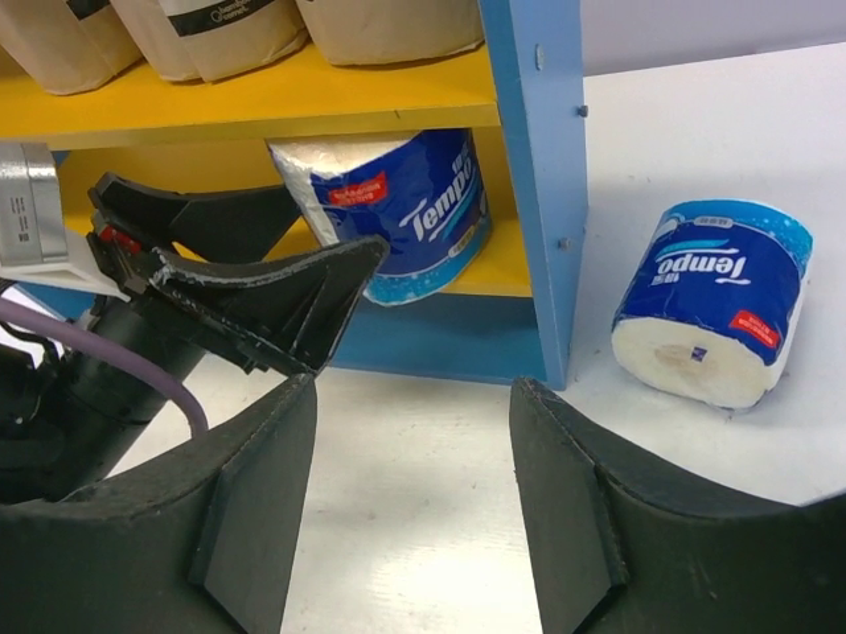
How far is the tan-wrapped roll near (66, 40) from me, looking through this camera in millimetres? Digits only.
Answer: 317
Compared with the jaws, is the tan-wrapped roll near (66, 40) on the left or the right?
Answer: left
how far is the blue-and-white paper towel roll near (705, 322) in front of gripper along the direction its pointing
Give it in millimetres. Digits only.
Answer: 136
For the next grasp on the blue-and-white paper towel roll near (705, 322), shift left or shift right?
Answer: right
